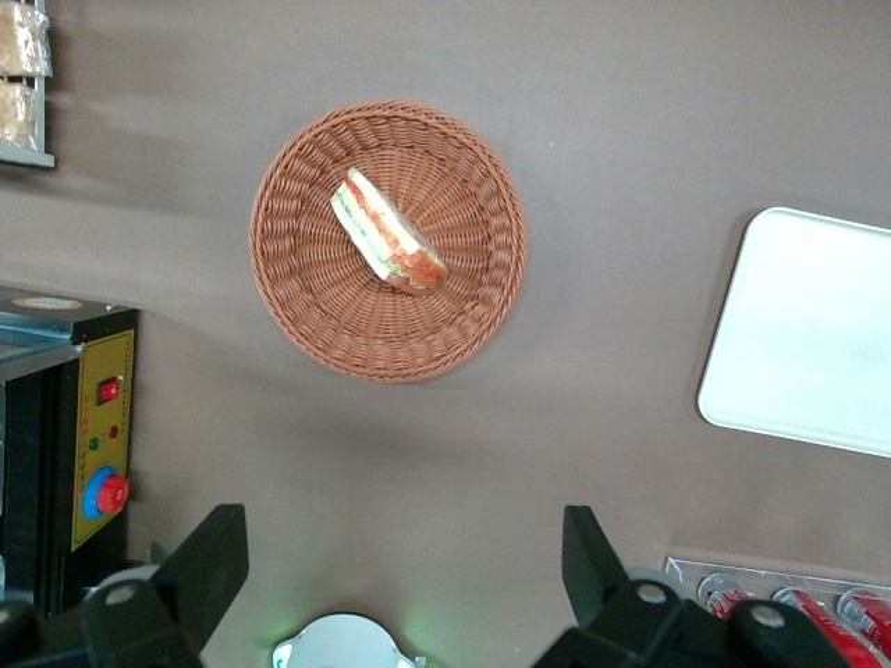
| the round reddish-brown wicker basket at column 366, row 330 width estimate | 29 cm |
